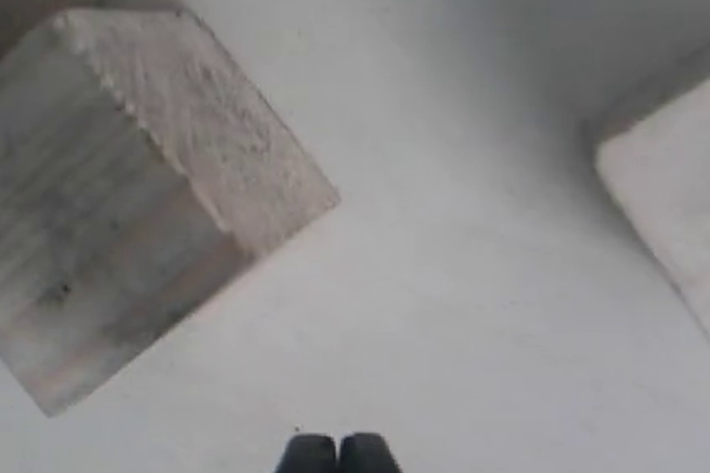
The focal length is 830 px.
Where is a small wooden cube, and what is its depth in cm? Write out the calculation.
Location: (118, 173)
Edges: (2, 64), (195, 308)
Apparent size = sqrt((195 - 2)^2 + (308 - 64)^2) = 311 px
Actual size: about 4.8 cm
Depth = focal length * actual size / apparent size = 830 * 4.8 / 311 = 12.8 cm
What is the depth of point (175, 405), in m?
0.197
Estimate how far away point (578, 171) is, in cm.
15.6
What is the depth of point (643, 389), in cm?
16.3
